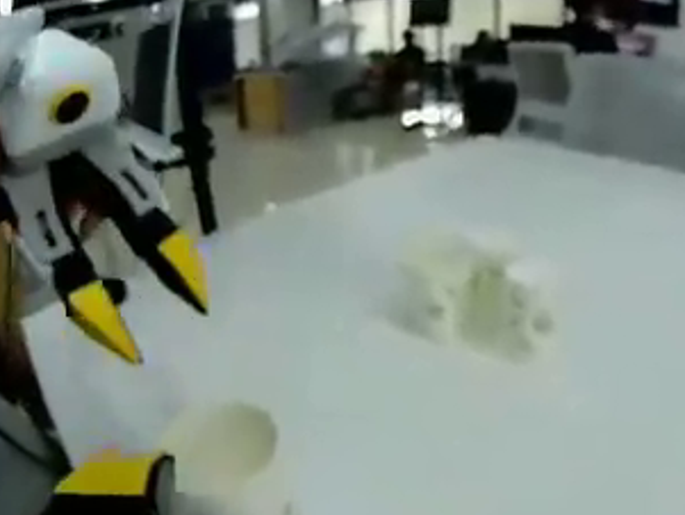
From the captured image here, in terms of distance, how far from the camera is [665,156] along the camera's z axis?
95.8 cm

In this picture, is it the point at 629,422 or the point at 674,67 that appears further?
the point at 674,67

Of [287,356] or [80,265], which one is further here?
[287,356]

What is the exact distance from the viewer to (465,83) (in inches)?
183.68

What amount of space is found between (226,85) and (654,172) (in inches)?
230.68

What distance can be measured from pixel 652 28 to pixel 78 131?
3281 millimetres

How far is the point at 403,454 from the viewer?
34.5cm

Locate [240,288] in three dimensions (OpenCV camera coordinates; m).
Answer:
(-0.135, 0.040, 0.623)

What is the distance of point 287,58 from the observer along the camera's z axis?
5.719 meters

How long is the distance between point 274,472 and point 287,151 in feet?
15.965

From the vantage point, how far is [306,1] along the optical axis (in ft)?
18.004

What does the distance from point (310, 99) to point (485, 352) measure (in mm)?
5344

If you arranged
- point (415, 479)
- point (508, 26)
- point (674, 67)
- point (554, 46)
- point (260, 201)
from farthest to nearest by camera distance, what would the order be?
point (508, 26)
point (260, 201)
point (554, 46)
point (674, 67)
point (415, 479)

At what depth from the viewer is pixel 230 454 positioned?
0.243 meters

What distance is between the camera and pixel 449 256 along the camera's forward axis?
0.457 metres

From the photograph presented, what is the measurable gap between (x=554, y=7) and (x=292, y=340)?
5.386 meters

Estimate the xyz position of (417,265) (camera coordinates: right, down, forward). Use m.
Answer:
(0.071, 0.008, 0.452)

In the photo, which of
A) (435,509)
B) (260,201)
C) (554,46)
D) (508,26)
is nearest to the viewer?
(435,509)

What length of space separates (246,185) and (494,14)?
3.459m

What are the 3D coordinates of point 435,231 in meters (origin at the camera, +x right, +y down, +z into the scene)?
(0.141, -0.040, 0.722)

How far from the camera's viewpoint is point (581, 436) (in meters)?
0.327

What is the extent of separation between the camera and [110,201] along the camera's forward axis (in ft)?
0.905
